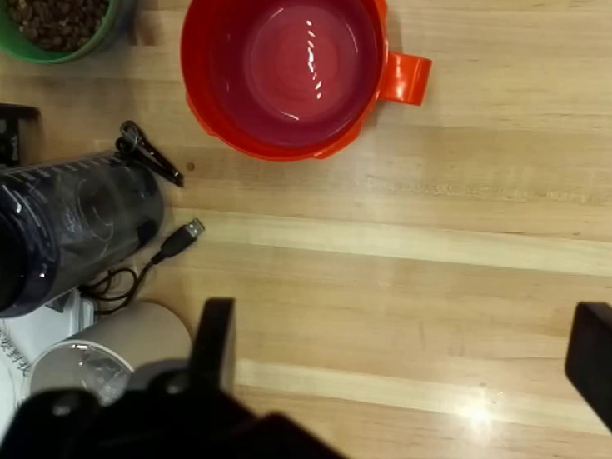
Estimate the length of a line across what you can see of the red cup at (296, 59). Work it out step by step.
Real size ≈ 16.5 cm
Edge pixels: (181, 59), (427, 59)
Apparent size = 427 - 181 = 246 px
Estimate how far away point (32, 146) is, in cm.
54.2
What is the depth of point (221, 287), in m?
0.538
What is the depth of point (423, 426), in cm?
52.9
